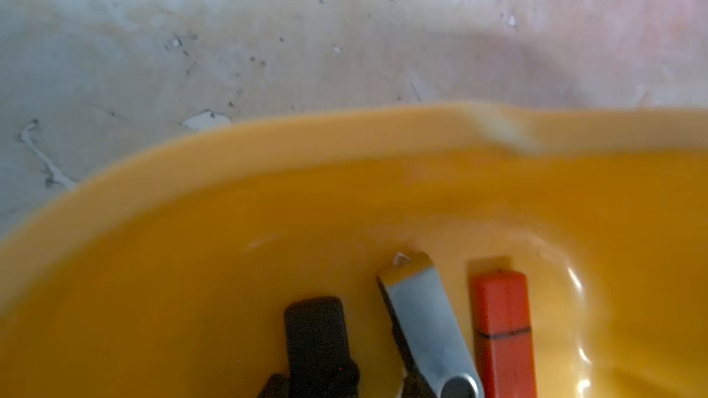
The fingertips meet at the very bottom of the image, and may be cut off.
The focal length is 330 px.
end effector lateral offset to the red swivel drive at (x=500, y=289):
right by 46 mm
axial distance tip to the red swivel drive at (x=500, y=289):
18 mm
